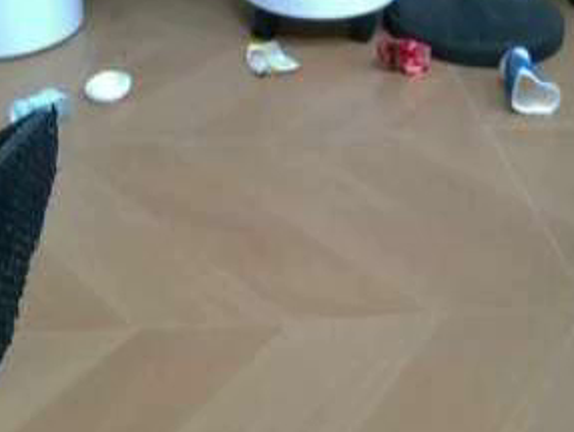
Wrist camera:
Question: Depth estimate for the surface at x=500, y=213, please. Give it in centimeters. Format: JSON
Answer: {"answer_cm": 103.7}

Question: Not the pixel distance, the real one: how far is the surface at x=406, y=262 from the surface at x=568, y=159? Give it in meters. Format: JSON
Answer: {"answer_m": 0.397}

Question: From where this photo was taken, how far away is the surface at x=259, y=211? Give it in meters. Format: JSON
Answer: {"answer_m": 1.038}

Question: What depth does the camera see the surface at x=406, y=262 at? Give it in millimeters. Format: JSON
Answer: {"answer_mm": 958}

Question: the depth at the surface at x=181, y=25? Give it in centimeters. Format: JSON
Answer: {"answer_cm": 157.3}

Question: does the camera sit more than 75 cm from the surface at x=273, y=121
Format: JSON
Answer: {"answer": true}

